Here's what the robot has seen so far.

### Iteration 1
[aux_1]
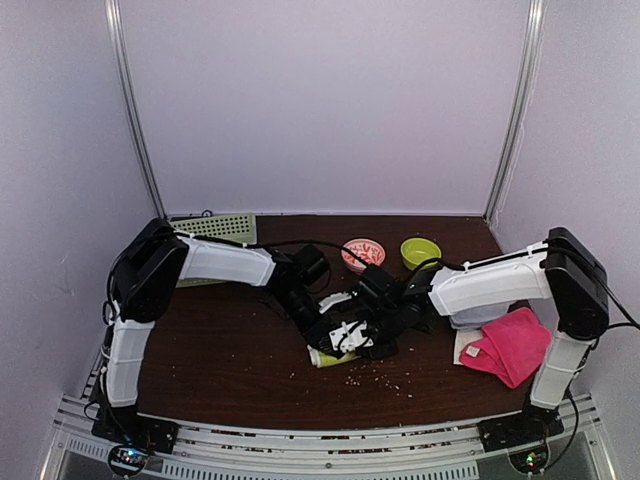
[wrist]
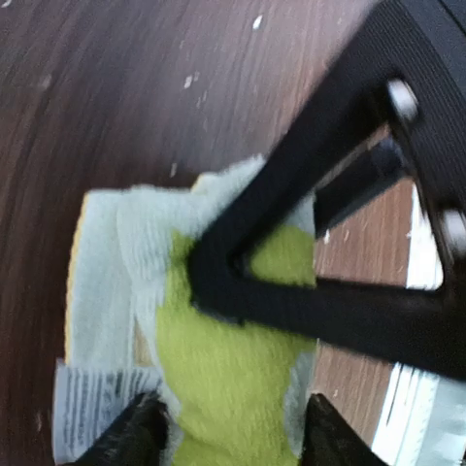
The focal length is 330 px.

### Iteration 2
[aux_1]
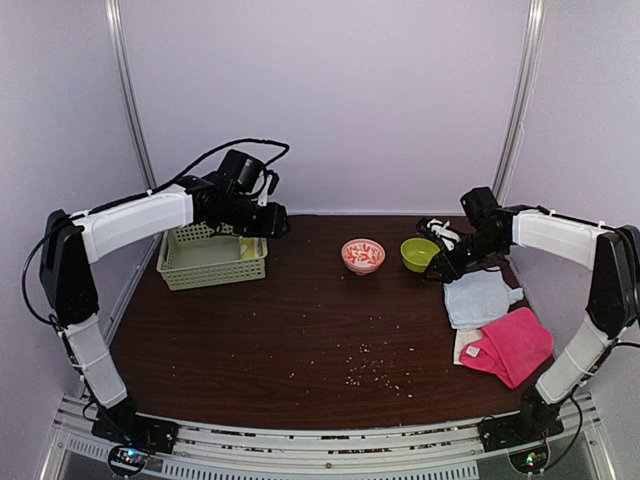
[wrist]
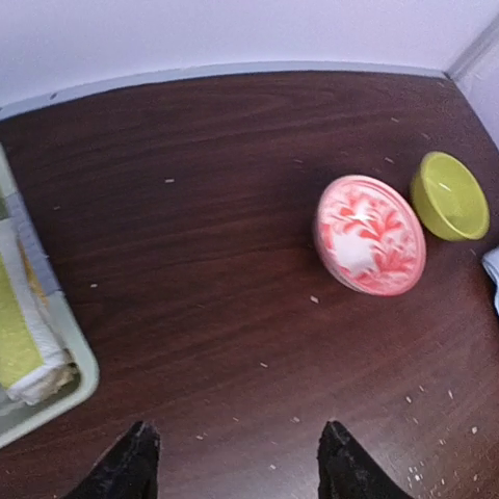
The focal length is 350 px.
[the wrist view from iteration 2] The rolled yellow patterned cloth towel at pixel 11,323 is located 19 cm from the end effector's fingertips.
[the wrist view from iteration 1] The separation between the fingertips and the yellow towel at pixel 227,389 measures 3 cm.
